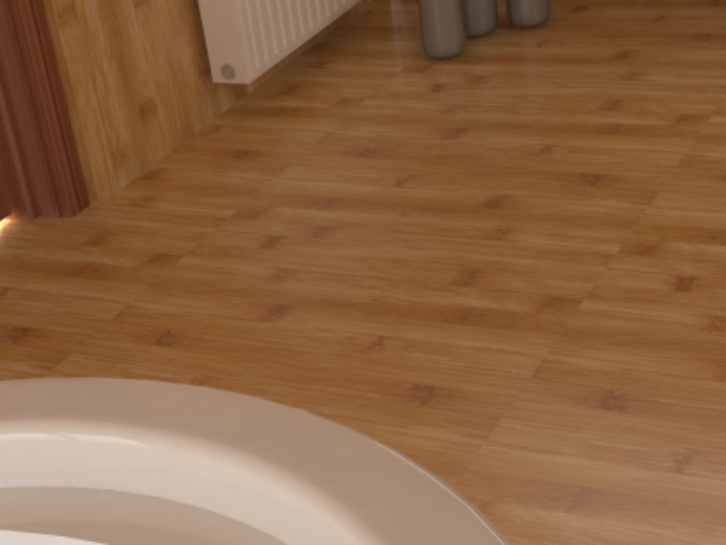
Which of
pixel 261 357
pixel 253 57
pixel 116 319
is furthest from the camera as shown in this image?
pixel 253 57

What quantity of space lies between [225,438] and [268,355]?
1.51 m

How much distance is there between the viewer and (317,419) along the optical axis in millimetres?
1147

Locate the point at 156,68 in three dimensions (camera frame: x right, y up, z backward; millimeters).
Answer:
(-471, 464, -3481)

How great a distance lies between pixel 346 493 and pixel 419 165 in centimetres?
228

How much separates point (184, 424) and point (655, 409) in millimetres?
1322

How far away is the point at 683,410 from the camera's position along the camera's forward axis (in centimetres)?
234

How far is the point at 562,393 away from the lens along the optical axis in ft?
7.94

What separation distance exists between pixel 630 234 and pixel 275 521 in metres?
1.88

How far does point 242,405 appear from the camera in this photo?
1.18 meters

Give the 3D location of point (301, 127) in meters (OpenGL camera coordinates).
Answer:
(-0.14, 0.34, -3.59)

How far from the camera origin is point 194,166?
136 inches

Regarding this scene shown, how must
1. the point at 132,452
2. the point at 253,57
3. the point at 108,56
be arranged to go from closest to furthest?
the point at 132,452, the point at 108,56, the point at 253,57

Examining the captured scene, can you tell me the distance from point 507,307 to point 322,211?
60 centimetres

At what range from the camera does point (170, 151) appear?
140 inches

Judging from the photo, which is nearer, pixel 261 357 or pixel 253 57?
pixel 261 357

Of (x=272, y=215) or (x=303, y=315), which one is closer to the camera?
(x=303, y=315)

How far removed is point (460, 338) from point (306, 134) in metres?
1.07

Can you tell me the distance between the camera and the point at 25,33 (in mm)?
3111

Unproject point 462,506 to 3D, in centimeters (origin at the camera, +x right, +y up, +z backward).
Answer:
(7, -16, -103)

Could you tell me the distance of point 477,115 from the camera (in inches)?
138

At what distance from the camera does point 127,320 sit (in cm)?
284

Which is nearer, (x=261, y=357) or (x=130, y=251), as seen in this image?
(x=261, y=357)
